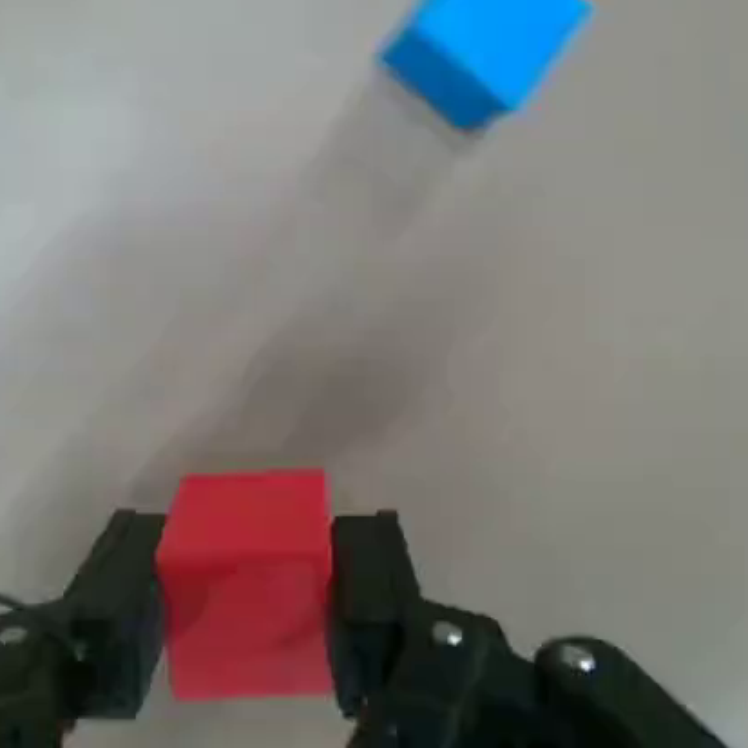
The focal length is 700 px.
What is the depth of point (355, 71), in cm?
20.7
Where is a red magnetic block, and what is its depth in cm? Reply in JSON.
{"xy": [245, 584], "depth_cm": 12.3}
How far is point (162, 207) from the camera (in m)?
0.201
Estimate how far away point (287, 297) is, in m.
0.210
